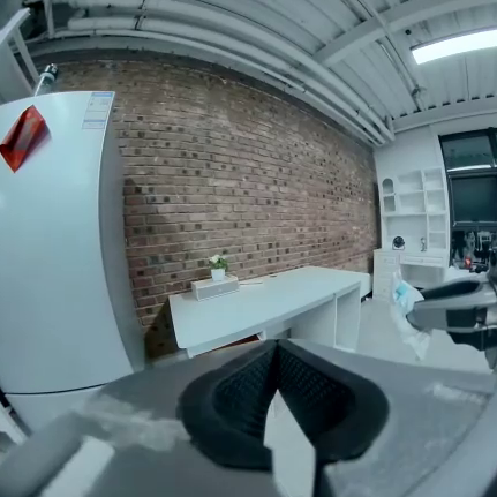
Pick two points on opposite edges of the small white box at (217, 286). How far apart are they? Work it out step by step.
True size ≈ 24.9 cm
Edges: (193, 291), (238, 282)
Apparent size = √((238 - 193)² + (291 - 282)²) = 46 px
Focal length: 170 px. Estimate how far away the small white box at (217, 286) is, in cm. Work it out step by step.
Distance from the camera = focal length × true size / apparent size = 170 × 24.9 / 46 = 92.0 cm
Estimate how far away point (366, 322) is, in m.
1.751
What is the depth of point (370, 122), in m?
1.935
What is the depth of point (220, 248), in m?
1.121
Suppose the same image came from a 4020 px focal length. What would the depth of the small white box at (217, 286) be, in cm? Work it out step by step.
Distance from the camera = focal length × true size / apparent size = 4020 × 24.9 / 46 = 2176.0 cm
